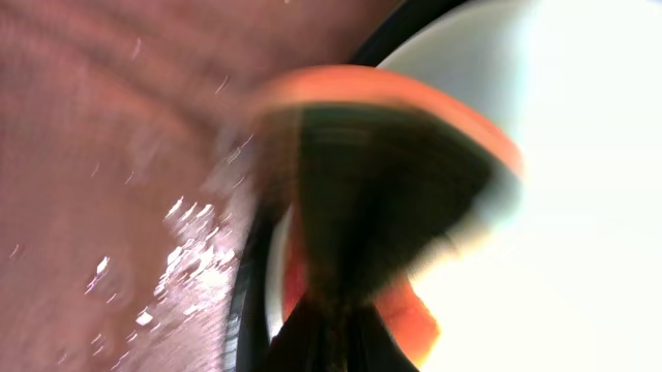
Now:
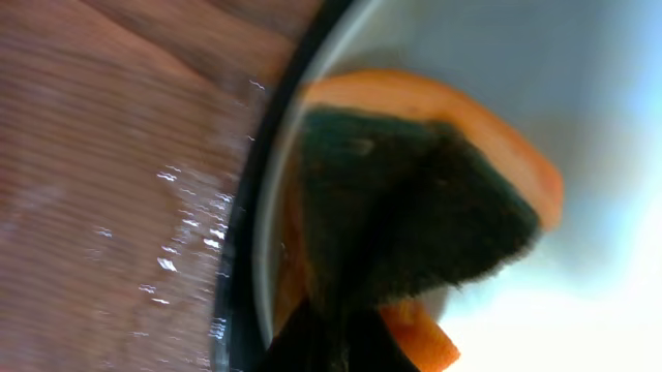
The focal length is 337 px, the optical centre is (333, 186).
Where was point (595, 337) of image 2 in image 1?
[507, 329]
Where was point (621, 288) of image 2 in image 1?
[523, 291]
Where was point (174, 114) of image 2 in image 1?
[176, 160]
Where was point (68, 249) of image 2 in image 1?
[67, 279]
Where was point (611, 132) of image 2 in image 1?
[511, 178]
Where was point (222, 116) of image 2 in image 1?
[219, 163]
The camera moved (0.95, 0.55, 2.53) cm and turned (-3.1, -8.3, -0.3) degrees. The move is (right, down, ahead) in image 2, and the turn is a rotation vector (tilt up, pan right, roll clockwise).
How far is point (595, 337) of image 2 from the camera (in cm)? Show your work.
In image 1: (507, 329)
Lens distortion: small
Without the rotation = (507, 329) rotated by (3.1, 8.3, 0.3) degrees = (569, 321)
Disparity in x = 569 - 595 = -26 px
Pixels from centre = 569 - 333 = 236 px
Depth = (focal length * move right - pixels from centre * move ahead) / disparity = (337 * 0.95 - 236 * 2.53) / (-26) = (320.15 - 597.08) / (-26) = -276.93 / (-26) = 10.7 cm
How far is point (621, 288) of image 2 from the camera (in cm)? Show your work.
In image 1: (523, 291)
Lens distortion: small
Without the rotation = (523, 291) rotated by (3.1, 8.3, 0.3) degrees = (589, 282)
Disparity in x = 589 - 621 = -32 px
Pixels from centre = 589 - 333 = 256 px
Depth = (focal length * move right - pixels from centre * move ahead) / disparity = (337 * 0.95 - 256 * 2.53) / (-32) = (320.15 - 647.68) / (-32) = -327.53 / (-32) = 10.2 cm
